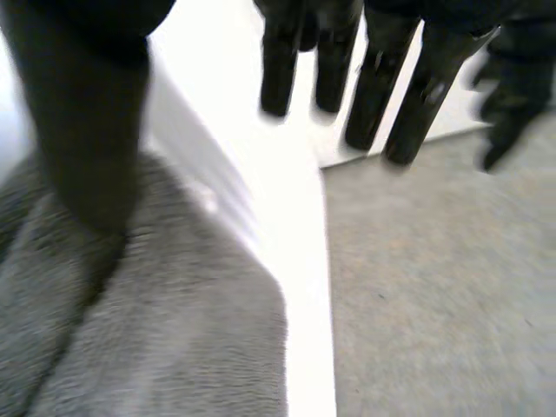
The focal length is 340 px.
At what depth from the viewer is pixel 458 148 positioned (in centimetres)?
77.2

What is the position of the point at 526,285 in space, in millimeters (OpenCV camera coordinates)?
(417, 133, 563)

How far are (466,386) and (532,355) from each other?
10.8 centimetres

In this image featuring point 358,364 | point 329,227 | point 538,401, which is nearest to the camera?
point 538,401

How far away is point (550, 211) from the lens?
614mm

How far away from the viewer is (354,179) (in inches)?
33.33

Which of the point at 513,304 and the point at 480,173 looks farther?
the point at 480,173

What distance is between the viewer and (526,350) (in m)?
0.514

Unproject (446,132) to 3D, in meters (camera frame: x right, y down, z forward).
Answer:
(0.395, -0.168, 0.781)

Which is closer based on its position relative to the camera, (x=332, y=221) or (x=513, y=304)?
(x=513, y=304)

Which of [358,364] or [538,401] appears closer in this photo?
[538,401]

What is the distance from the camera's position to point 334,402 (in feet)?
1.862

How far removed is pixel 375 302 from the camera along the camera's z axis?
2.132 ft

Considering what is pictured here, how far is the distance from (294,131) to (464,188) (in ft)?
1.230

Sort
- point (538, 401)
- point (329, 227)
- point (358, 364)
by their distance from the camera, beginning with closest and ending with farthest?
1. point (538, 401)
2. point (358, 364)
3. point (329, 227)

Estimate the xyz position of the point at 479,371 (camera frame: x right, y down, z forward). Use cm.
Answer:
(31.7, 25.6, 52.3)

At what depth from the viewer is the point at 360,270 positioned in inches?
27.61

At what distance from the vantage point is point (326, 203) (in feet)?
2.742

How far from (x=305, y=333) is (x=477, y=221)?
0.405 metres

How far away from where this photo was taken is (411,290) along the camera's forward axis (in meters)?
0.635

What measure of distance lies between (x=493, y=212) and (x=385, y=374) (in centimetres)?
37.0

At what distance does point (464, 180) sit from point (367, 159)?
23.0 centimetres

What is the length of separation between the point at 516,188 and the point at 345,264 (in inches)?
14.36
